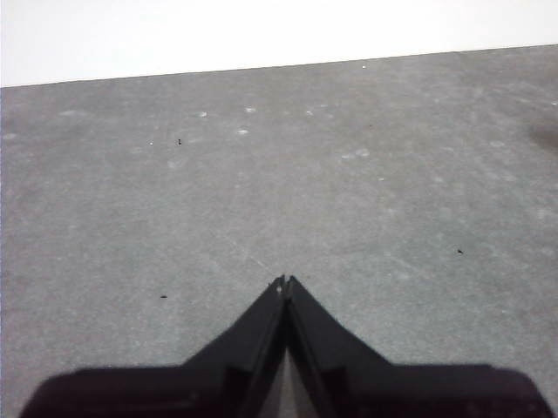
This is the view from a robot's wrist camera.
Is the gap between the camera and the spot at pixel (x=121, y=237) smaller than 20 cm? no
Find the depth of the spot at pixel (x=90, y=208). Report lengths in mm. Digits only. 359
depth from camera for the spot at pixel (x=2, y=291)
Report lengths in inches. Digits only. 10.9
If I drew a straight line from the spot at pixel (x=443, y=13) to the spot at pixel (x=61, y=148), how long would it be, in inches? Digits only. 26.1
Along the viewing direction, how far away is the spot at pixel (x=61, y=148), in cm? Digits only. 46.0
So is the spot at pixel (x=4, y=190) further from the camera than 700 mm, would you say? no
